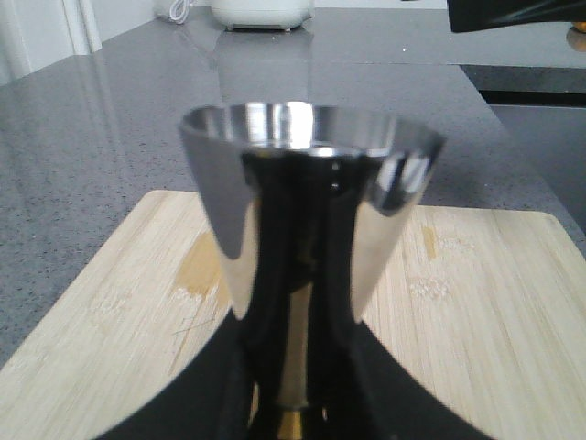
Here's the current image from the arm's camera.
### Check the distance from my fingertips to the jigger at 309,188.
around 6.8 cm

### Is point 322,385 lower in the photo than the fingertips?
yes

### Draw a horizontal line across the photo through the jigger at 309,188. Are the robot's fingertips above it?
no

